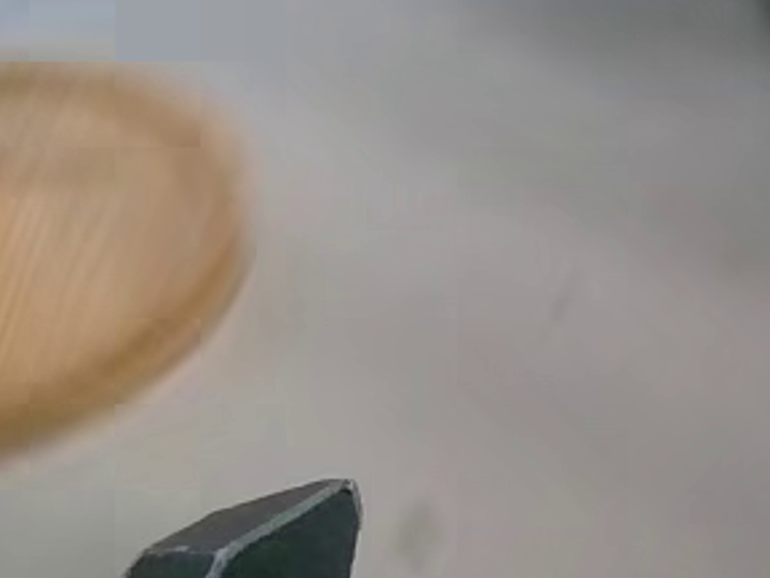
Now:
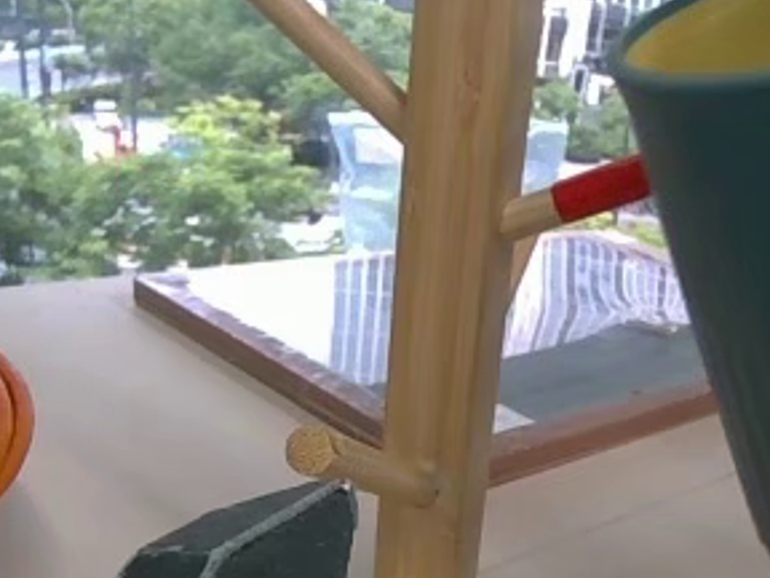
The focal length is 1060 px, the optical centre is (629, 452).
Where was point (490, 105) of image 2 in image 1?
out of view
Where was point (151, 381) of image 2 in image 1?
out of view
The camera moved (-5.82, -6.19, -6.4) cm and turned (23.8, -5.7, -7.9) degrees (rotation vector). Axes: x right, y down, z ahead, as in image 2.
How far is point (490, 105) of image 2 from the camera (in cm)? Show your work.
In image 1: out of view, so can't triangulate
Depth ≈ 19.1 cm
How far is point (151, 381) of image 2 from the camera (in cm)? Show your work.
In image 1: out of view, so can't triangulate
Depth ≈ 51.8 cm
